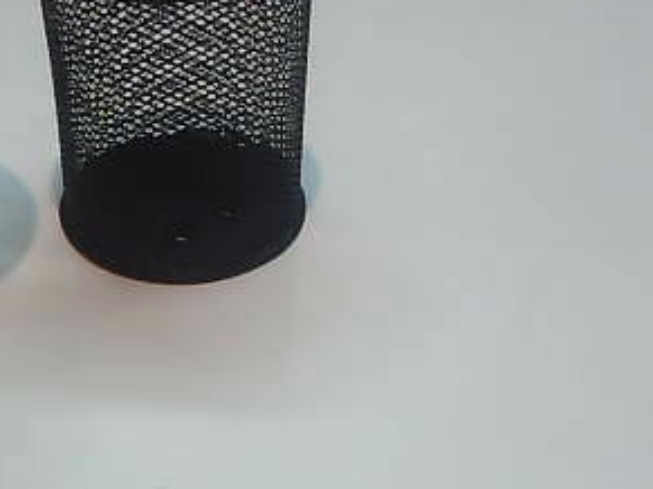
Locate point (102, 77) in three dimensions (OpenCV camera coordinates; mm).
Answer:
(-61, -46, 274)

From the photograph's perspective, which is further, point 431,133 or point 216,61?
point 431,133

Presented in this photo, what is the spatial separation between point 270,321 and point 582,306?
0.094 metres

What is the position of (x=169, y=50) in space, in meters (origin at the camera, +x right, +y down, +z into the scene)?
(-0.041, -0.051, 0.268)

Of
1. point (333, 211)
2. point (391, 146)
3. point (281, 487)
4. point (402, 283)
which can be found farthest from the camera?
point (391, 146)

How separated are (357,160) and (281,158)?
0.073 m

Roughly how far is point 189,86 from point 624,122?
0.197 metres

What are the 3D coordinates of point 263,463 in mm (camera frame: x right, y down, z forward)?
(-16, 56, 261)

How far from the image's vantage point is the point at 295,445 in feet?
0.875

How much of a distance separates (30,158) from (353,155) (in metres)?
0.119

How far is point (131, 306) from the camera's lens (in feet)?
1.001

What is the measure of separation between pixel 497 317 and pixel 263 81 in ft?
0.324

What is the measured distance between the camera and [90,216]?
312 millimetres

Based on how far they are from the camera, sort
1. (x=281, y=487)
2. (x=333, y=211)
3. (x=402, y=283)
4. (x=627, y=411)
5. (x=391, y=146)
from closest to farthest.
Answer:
(x=281, y=487) → (x=627, y=411) → (x=402, y=283) → (x=333, y=211) → (x=391, y=146)

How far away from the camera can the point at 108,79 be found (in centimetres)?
27.4

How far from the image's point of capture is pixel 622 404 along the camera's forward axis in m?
0.288

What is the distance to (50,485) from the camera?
249 millimetres

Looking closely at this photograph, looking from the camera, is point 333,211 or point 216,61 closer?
point 216,61

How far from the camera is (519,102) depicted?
0.415m

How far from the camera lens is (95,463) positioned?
25.6cm

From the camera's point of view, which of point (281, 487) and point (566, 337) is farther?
point (566, 337)

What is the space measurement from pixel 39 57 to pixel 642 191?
0.244m

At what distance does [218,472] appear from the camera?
25.8cm
